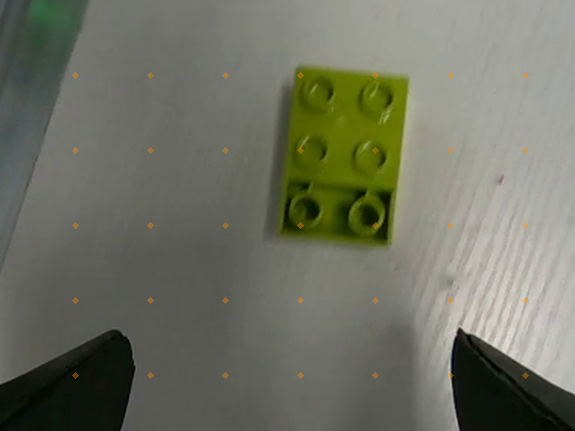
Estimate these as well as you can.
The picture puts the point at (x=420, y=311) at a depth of 178 millimeters.
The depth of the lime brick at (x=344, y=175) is 166 millimeters.
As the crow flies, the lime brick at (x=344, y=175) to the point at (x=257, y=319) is 52 millimeters.
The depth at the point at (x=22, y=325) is 187 millimeters.
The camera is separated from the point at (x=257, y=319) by 181 millimeters.
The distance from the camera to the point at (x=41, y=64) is 196 millimeters.
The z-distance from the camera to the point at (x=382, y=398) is 176 millimeters.
